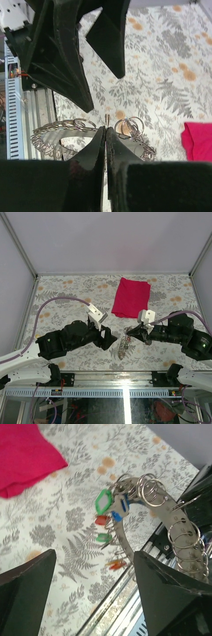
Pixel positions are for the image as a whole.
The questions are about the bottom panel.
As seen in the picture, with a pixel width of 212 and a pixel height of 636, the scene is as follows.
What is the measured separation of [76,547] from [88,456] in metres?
0.290

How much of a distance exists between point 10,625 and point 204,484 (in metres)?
0.137

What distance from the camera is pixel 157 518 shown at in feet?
1.695

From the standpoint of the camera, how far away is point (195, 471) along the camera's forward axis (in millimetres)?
627

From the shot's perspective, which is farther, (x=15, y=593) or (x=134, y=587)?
(x=134, y=587)

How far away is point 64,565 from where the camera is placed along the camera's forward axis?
0.403 meters

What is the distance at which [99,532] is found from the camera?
454mm

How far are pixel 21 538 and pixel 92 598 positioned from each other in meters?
0.219

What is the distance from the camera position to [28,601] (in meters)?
0.089

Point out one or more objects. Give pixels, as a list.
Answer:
- flat grey metal keyring (167, 508)

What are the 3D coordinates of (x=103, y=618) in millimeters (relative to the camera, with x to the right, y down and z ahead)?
(-6, 203, 388)

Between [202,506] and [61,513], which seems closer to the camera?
[202,506]

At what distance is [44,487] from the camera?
456 mm

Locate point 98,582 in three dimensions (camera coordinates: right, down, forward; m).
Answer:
(-0.018, 0.126, 0.412)

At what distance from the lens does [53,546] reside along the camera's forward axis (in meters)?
0.410

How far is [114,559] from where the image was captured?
17.36 inches

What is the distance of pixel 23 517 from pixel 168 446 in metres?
0.555
